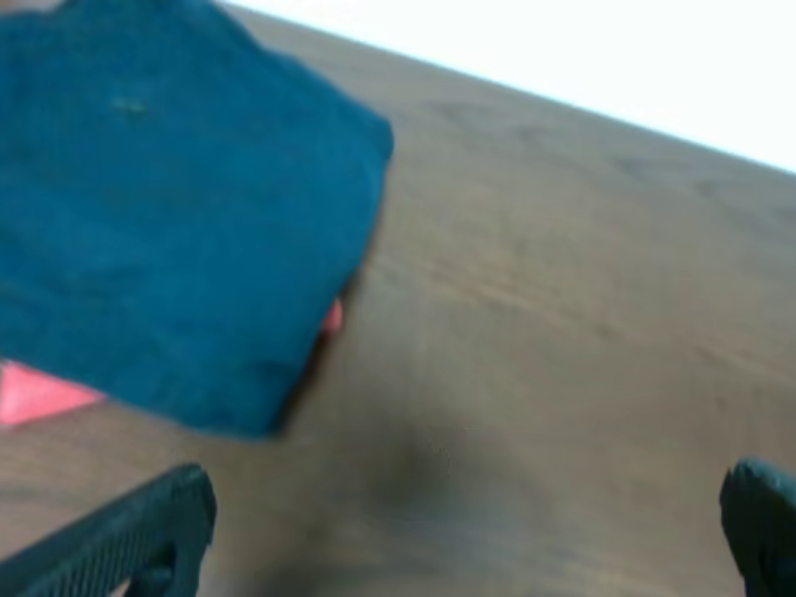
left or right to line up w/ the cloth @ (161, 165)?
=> Easy: left.
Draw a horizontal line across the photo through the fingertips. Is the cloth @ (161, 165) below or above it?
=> The cloth @ (161, 165) appears above the fingertips in the photo.
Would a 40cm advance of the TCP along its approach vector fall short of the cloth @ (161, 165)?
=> no
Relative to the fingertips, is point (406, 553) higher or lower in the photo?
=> In the photo, point (406, 553) appears lower than the fingertips.
